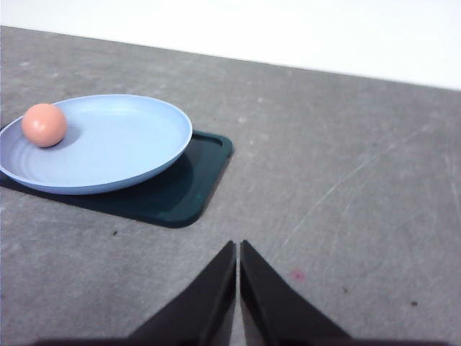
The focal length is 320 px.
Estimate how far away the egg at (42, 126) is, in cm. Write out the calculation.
Actual span ≈ 4.6 cm
Endpoints: (29, 140), (59, 109)
Span in pixels = √((59 − 29)² + (140 − 109)²) = 43 px
Depth = focal length × actual span / span in pixels = 320 × 4.6 / 43 = 34.2 cm
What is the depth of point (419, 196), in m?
0.369
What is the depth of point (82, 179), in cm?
32.9
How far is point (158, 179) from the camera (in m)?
0.346
